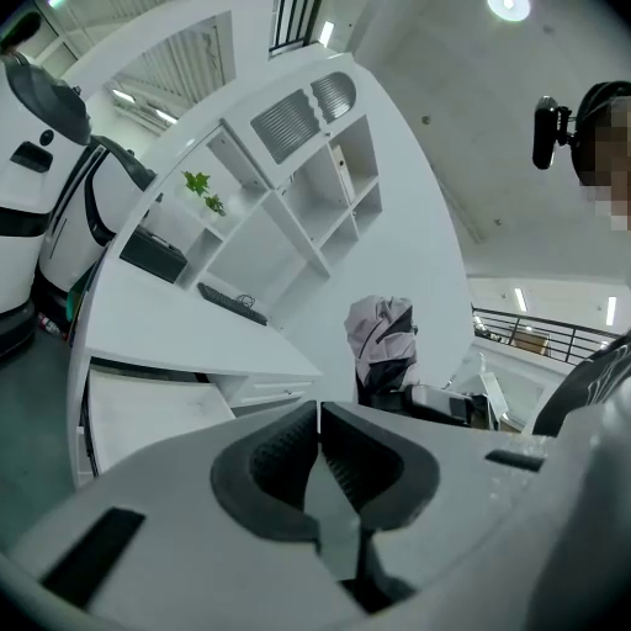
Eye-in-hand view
Please tell me the depth of the umbrella as seen from the camera. Report lengths in cm. Tell me briefly.
=> Maybe 18.5 centimeters.
I need the width of the umbrella. Report lengths in cm. Tell me briefly.
=> Around 7.2 centimeters across.
